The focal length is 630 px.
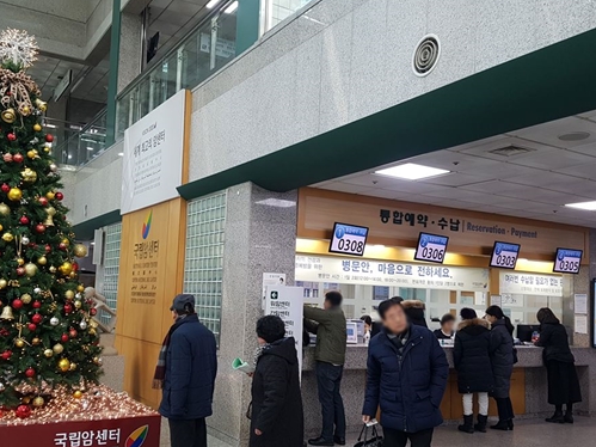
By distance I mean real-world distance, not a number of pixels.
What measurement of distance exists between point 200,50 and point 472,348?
497 cm

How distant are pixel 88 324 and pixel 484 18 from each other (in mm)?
4711

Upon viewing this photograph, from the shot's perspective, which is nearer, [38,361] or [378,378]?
[378,378]

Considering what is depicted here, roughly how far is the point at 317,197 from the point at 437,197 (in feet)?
5.33

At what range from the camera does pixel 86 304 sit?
6485 millimetres

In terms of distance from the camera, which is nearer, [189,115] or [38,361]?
[38,361]

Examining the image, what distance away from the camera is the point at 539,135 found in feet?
16.3

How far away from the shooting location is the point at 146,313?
28.8 feet

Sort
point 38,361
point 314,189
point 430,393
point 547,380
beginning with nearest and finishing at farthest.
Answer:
point 430,393 < point 38,361 < point 314,189 < point 547,380

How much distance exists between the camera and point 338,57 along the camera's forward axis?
5.05 m

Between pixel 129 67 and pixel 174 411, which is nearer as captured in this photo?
pixel 174 411

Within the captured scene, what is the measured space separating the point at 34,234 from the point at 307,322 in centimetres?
286

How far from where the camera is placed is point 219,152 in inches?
277

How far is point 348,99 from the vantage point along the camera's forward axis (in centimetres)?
487

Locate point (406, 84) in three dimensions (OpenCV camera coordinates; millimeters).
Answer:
(729, -933, 4246)

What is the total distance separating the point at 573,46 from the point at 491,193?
4.44 m

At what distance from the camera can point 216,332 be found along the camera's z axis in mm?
7151

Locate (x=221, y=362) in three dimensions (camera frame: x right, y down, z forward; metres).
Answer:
(-0.83, 1.52, 6.94)

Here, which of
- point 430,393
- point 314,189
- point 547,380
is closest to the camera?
point 430,393

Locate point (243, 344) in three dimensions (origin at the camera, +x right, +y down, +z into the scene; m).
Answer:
(-0.56, 1.24, 6.52)

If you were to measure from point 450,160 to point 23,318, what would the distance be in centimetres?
419

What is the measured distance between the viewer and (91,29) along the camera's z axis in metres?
15.1

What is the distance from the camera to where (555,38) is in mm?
3202
